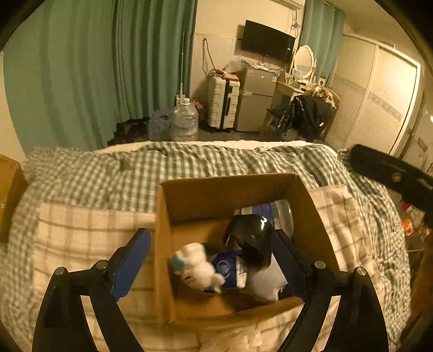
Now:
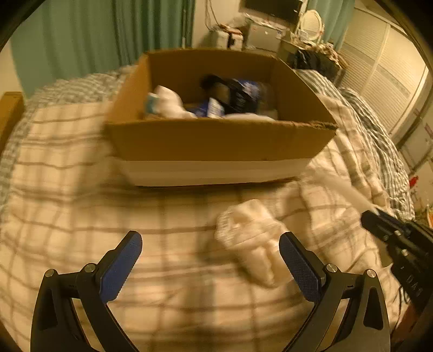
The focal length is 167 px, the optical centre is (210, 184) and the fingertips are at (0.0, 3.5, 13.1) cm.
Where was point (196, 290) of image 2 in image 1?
out of view
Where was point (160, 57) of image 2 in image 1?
[175, 187]
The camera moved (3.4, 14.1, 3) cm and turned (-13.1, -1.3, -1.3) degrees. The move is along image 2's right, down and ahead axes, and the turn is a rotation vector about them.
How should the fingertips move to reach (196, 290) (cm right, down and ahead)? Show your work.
Same point in image 1: out of view, so can't triangulate
Depth by eye ~ 13.9 cm
Right of the camera ~ -1.3 cm
Down from the camera ~ 10.4 cm
From the fingertips = (right, down, depth) - fingertips = (-1.3, 10.4, 13.9) - (0.0, 3.5, 13.1) = (-1.3, 6.9, 0.8) cm
Between the fingers? no
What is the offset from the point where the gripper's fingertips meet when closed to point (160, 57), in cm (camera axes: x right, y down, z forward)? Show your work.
Same point in image 1: (175, 187)
Lens distortion: too large to triangulate
Depth by eye ~ 18.6 cm
Right of the camera ~ -7.5 cm
Down from the camera ~ -18.9 cm
From the fingertips = (right, down, depth) - fingertips = (-7.5, -18.9, 18.6) - (0.0, 3.5, 13.1) = (-7.5, -22.4, 5.5) cm
Between the fingers? no
